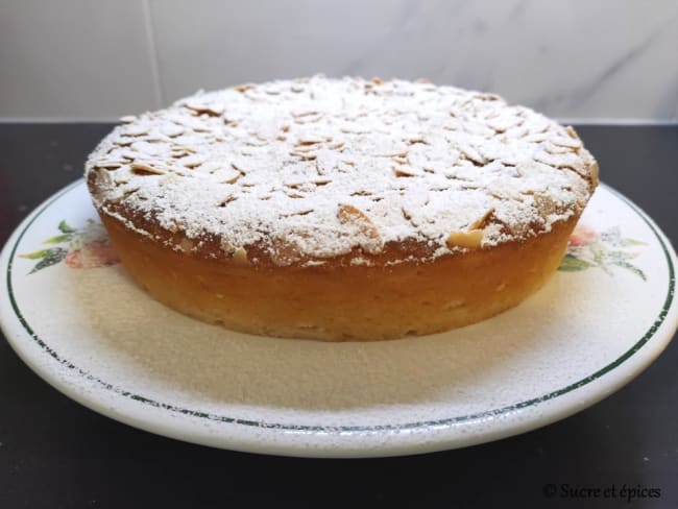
Any idea how far the round cake at (x=340, y=205) is from point (x=510, y=131)? Answer: 4.7 inches
What's the distance from my viewpoint to the round cake at (x=340, y=205)? Answer: 15.6 inches
how far away is point (x=558, y=200) from point (x=107, y=191) Answer: 7.9 inches
Point (x=510, y=131) is how far from the camera? Answer: 18.5 inches
Give me the range from the camera to point (x=66, y=379). Answer: 14.5 inches
what is distance of point (x=107, y=191) to the camera Answer: 16.9 inches
